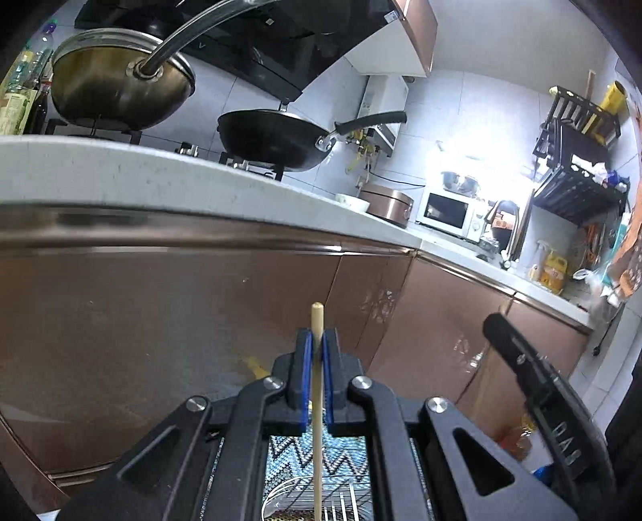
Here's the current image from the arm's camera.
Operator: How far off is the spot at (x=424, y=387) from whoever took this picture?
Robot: 92.3 cm
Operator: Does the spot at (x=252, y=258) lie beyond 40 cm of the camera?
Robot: nope
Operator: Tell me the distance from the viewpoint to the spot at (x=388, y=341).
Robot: 102.2 cm
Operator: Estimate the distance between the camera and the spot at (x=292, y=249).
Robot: 33.4 cm
